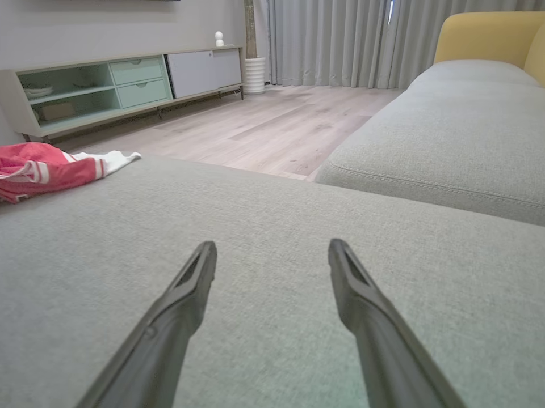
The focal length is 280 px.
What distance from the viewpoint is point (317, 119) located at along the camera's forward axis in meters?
2.18

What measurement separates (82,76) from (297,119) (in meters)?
1.56

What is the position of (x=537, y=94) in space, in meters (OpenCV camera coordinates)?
(0.830, -0.343, 0.876)

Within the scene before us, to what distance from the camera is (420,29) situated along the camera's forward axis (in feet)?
9.54

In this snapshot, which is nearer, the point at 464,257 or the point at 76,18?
the point at 464,257

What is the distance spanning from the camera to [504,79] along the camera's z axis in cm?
119.7

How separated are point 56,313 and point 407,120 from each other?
0.68 metres

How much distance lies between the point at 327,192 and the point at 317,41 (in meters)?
3.69

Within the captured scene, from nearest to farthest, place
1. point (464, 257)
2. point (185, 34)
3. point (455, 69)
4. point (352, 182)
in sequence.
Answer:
point (464, 257) < point (352, 182) < point (455, 69) < point (185, 34)

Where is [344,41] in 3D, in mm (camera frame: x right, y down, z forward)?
(818, -1844, 3301)

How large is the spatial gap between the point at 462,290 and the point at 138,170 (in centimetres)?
42.2

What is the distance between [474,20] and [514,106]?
1.90 m

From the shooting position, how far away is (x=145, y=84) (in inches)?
81.97

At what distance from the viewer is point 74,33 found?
1.95 metres

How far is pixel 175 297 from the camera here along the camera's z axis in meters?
0.08

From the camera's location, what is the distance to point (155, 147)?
178.5cm

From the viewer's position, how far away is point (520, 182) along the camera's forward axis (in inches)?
15.65

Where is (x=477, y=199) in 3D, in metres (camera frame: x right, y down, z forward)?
(0.297, -0.006, 0.405)

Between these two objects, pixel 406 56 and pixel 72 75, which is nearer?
pixel 72 75

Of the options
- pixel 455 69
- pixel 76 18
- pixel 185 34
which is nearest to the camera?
pixel 455 69

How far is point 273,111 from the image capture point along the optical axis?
245.9 cm

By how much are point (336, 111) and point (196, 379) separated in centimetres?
246.6

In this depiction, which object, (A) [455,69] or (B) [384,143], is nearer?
(B) [384,143]
